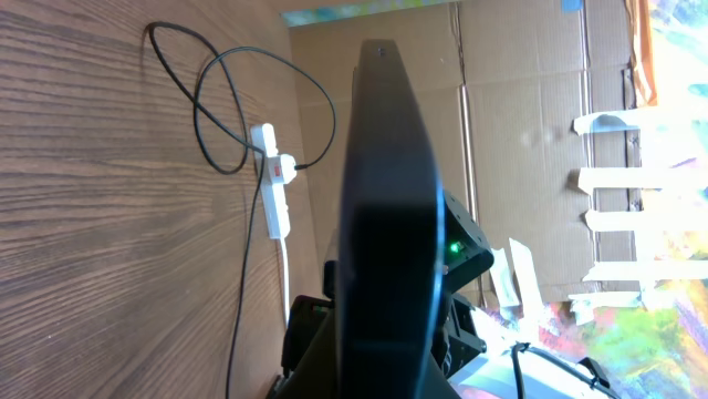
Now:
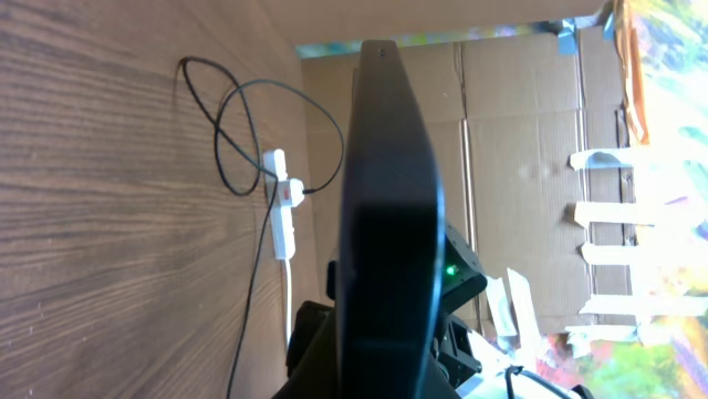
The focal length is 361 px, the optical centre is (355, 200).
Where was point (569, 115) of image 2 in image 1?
[572, 77]
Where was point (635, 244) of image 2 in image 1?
[640, 209]
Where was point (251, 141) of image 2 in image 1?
[236, 115]
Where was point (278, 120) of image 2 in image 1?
[265, 92]
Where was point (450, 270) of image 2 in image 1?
[454, 248]
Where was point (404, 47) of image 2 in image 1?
[396, 10]
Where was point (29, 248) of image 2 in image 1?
out of view
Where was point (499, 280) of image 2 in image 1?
[501, 251]
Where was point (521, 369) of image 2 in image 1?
[528, 346]
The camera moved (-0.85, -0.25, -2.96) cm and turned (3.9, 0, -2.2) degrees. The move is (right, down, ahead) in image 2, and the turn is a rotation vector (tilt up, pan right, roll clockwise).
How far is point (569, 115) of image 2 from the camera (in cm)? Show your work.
In image 1: (572, 77)
Lens distortion: small
With the camera's turn undone = (572, 77) rotated by (-3.9, 0, 2.2) degrees = (572, 112)
Shift in x = 572 − 569 = 3 px, too small to triangulate
Estimated depth ≈ 94.3 cm
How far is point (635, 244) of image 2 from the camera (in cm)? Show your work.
In image 1: (640, 209)
Lens distortion: small
With the camera's turn undone = (640, 209) rotated by (-3.9, 0, 2.2) degrees = (640, 245)
Shift in x = 640 − 635 = 5 px, too small to triangulate
Estimated depth ≈ 93.7 cm
